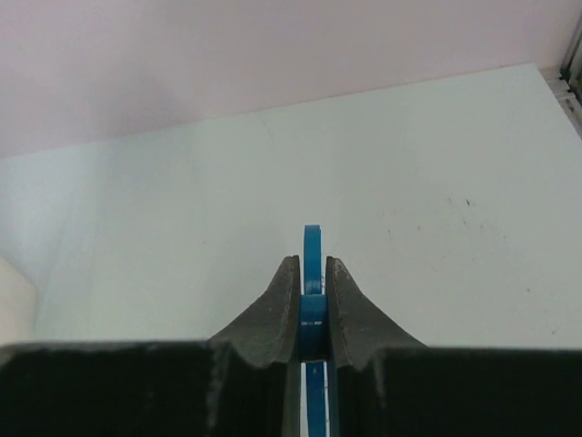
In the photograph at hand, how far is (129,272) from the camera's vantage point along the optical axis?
562 mm

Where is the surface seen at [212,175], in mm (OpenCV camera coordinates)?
(-113, -62, 627)

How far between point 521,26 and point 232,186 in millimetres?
466

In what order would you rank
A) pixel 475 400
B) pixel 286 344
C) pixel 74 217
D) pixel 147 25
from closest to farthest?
pixel 475 400, pixel 286 344, pixel 147 25, pixel 74 217

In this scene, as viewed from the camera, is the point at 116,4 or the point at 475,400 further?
the point at 116,4

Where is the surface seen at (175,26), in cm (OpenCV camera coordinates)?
(-15.0, -25.0, 56.5)

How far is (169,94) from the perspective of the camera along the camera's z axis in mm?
649

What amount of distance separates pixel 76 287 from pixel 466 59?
2.072ft

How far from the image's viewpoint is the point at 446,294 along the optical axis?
1.507ft

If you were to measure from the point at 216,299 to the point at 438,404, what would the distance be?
1.638 feet

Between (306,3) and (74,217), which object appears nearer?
(306,3)

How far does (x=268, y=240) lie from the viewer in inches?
21.45

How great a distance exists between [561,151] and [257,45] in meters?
0.430

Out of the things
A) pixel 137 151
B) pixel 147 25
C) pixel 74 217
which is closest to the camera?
pixel 147 25

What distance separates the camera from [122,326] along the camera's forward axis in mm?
521

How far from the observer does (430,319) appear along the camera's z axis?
0.448 m

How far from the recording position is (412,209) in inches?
20.74

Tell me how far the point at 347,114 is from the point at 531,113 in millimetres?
259

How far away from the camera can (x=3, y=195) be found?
691 millimetres

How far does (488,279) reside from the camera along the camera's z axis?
1.505 ft

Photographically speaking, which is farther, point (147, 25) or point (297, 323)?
point (147, 25)

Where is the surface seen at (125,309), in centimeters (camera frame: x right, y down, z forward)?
(-20.2, 11.1, 53.3)

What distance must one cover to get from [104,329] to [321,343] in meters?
0.485
